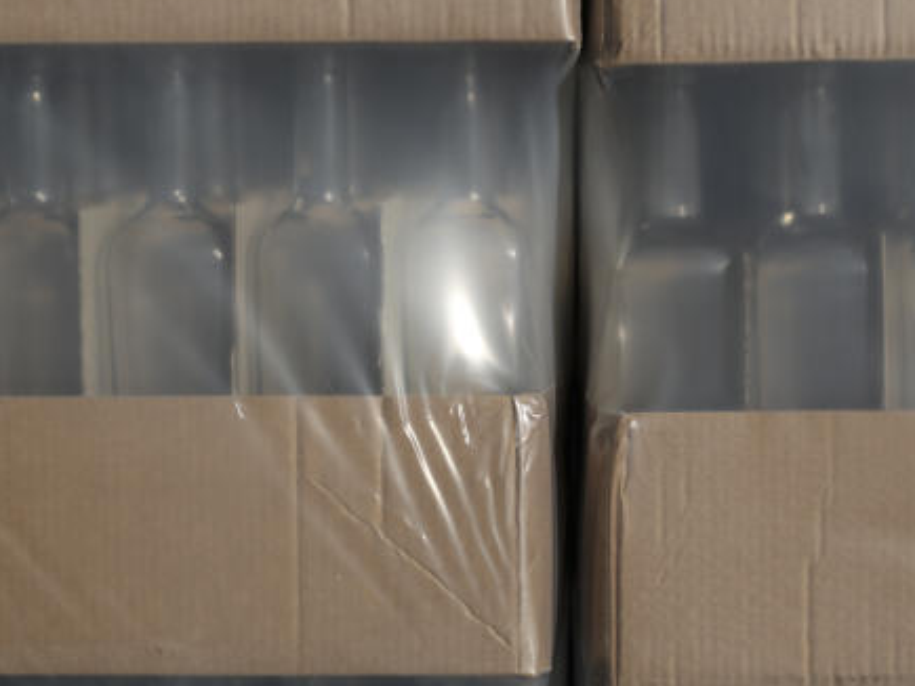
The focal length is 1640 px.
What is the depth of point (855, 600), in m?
0.823
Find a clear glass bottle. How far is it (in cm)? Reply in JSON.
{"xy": [808, 268], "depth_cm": 87.5}
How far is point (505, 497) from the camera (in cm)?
82.7
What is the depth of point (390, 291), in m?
0.868
